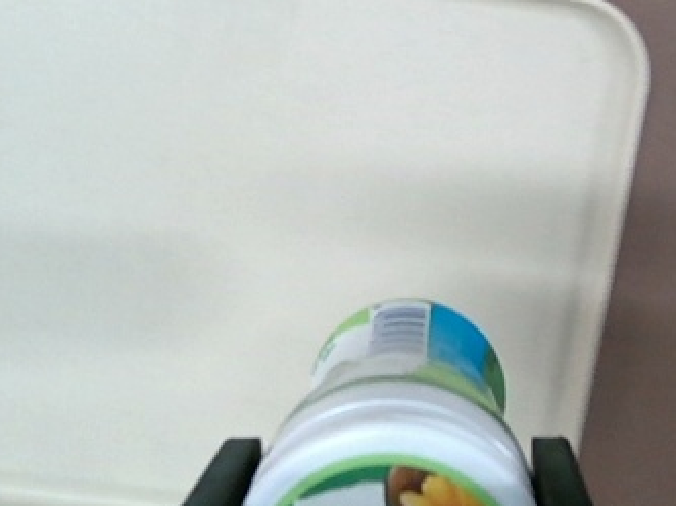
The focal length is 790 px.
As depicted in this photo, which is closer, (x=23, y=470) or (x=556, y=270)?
(x=556, y=270)

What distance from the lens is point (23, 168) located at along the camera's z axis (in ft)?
1.165

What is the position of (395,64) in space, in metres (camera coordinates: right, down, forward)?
(0.024, -0.079, 0.325)

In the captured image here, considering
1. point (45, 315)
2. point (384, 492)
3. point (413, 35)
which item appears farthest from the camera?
point (45, 315)

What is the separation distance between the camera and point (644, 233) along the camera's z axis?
0.335 m

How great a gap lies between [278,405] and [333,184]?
107 mm

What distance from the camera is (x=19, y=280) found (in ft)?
1.213

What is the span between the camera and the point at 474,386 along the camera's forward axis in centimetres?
15.9

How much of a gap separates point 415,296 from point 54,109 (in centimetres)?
17.3

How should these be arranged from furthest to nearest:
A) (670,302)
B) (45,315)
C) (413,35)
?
(45,315)
(670,302)
(413,35)

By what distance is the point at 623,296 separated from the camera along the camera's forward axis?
344mm

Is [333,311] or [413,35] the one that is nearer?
[413,35]

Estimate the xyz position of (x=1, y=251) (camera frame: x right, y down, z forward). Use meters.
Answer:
(-0.145, -0.001, 0.367)

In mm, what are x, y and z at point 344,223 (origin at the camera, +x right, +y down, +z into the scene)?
(4, -13, 347)

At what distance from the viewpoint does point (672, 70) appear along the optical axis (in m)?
0.314

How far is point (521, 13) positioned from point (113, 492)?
11.36 inches

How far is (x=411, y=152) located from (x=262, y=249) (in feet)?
0.258

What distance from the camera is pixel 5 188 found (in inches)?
14.12

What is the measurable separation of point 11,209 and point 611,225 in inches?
10.26

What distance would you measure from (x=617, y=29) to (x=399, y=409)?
23.6cm

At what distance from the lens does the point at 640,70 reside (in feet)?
1.015

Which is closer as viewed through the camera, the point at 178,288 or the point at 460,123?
the point at 460,123

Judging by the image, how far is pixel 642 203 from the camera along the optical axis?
33.1 centimetres
